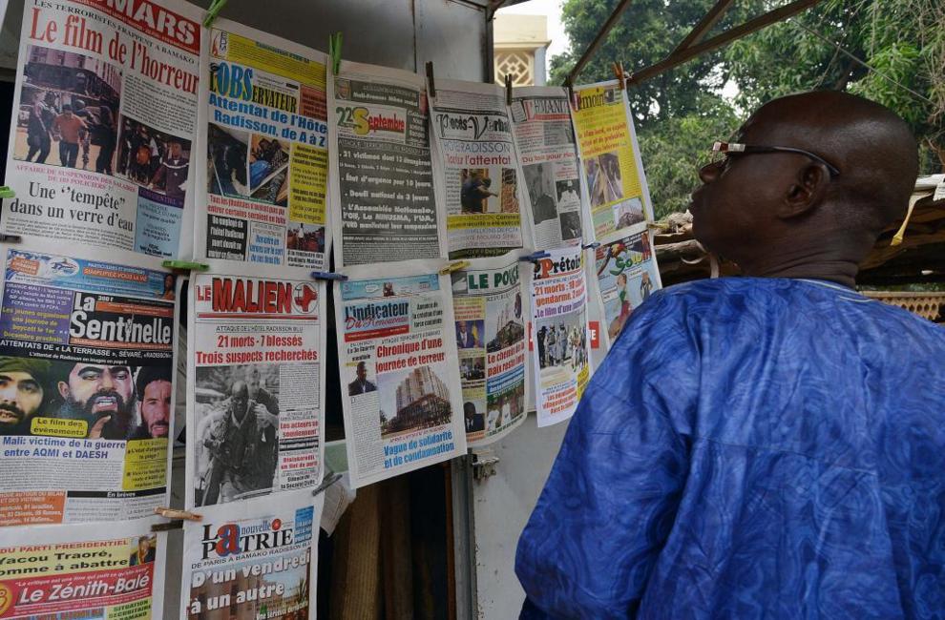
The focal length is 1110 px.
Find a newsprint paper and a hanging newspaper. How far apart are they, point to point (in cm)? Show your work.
Newsprint paper: at (254, 386), depth ≈ 173.9 cm
Hanging newspaper: at (262, 151), depth ≈ 178.8 cm
Difference in the image plane ≈ 37.5 cm
Depth difference = 178.8 - 173.9 = 4.9 cm
Total distance = √(difference in the image plane² + depth difference²) = √(37.5² + 4.9²) = 37.8 cm
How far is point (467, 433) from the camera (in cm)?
211.1
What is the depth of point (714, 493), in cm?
124.5
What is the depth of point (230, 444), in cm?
170.7
